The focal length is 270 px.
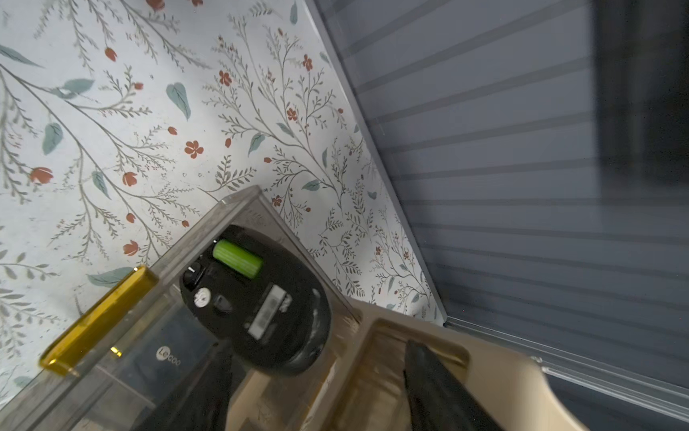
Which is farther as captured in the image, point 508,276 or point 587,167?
point 508,276

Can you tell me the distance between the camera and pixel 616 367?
1.803 feet

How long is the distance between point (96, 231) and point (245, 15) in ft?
0.831

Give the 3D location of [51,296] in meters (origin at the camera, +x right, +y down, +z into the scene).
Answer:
(-0.216, 0.056, 0.182)

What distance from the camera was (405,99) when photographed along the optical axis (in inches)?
16.68

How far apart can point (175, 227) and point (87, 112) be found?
10.7 centimetres

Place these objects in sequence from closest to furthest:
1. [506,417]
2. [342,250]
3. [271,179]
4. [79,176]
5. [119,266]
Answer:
[506,417] < [79,176] < [119,266] < [271,179] < [342,250]

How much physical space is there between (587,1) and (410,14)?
17.4 cm

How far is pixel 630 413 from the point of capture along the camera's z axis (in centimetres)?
51.8

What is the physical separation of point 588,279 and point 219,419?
22.53 inches

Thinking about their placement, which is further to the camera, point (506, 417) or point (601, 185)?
point (601, 185)

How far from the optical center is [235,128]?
0.282m

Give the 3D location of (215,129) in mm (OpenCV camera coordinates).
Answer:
(-136, -83, 266)

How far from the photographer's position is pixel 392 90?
423 millimetres

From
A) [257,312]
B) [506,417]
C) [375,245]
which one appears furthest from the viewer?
[375,245]

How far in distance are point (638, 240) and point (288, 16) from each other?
0.530m

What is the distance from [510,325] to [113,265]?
729mm

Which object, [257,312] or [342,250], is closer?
[257,312]

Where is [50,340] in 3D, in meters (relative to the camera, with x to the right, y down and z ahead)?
(-0.217, 0.086, 0.183)

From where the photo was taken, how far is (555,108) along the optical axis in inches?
13.29

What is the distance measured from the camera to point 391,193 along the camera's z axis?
0.512 metres

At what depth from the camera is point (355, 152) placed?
42.8cm

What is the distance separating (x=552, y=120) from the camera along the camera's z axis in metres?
0.347
